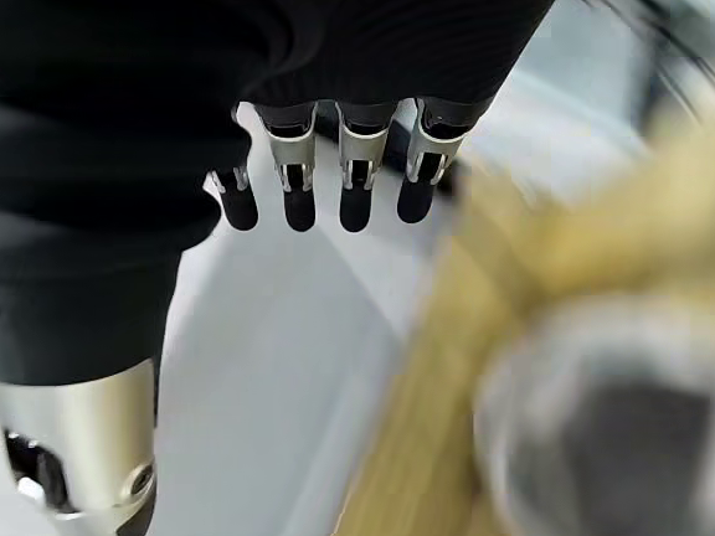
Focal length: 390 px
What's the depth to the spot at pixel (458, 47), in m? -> approximately 0.075 m
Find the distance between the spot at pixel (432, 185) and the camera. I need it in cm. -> approximately 16.1 cm
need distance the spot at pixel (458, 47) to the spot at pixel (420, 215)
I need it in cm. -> approximately 9.9 cm
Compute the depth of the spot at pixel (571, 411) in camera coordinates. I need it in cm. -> approximately 17.1 cm
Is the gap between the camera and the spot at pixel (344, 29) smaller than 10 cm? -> yes
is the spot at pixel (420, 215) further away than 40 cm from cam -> no
